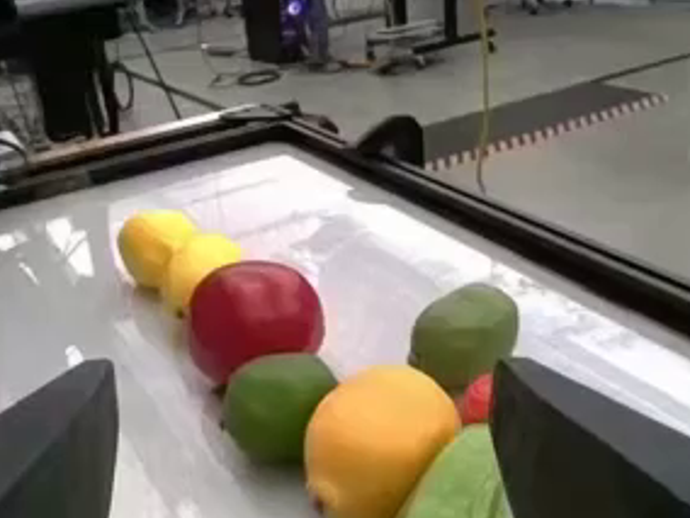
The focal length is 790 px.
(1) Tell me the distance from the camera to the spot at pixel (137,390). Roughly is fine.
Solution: 418 mm
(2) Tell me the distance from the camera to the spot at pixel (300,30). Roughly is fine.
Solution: 4478 mm
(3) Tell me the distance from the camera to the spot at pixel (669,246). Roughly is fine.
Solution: 2339 mm
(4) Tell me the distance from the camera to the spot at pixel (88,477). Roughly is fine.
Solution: 88 mm
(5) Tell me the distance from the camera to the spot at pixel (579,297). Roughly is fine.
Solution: 474 mm
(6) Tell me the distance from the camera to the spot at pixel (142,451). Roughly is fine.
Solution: 369 mm
